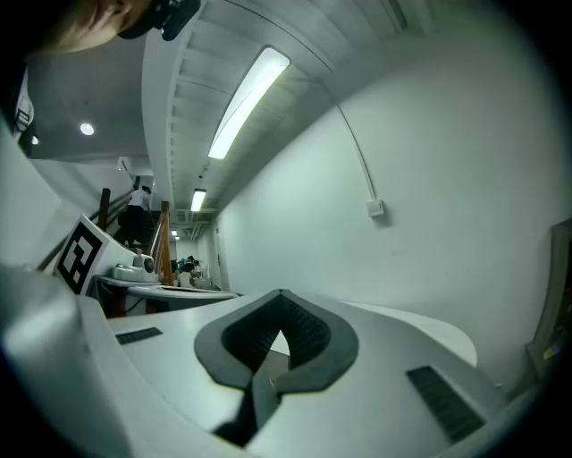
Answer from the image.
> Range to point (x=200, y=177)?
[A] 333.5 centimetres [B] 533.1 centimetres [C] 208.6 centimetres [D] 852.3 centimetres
C
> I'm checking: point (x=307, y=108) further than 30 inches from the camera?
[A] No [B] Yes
B
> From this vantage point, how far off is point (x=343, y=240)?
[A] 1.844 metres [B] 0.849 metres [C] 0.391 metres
B
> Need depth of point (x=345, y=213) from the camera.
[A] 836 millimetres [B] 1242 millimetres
A
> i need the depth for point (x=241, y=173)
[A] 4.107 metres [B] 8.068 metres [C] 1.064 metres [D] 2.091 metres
D
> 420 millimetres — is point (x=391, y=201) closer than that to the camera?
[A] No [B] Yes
A
